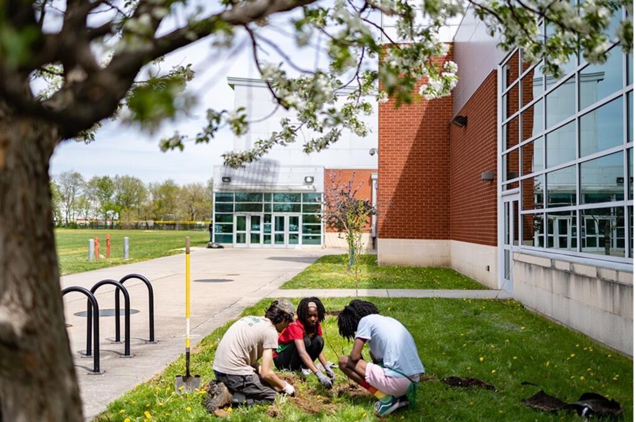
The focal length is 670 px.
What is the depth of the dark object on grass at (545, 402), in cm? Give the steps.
Edges: (522, 401), (567, 404)
Physical size ~ 38.8 cm
Size in the image = sqrt((567 - 522)**2 + (404 - 401)**2) = 45 px
Depth = focal length * physical size / size in the image = 670 * 38.8 / 45 = 577.7 cm
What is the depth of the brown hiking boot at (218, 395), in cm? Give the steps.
Edges: (223, 383), (213, 414)
Physical size ~ 28.4 cm
Size in the image = sqrt((223 - 213)**2 + (414 - 383)**2) = 33 px
Depth = focal length * physical size / size in the image = 670 * 28.4 / 33 = 576.6 cm
